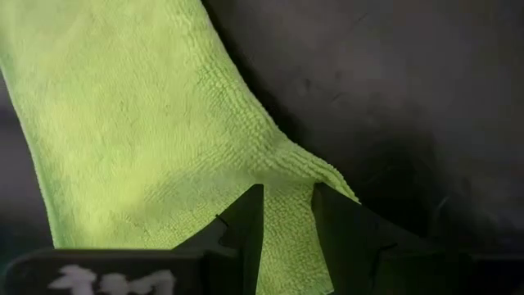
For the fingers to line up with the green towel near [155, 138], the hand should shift 0.066 metres to the left.
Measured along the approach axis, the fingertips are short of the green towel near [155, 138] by 0.033 metres.
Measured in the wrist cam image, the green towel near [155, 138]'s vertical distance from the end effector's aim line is 0.013 metres up.
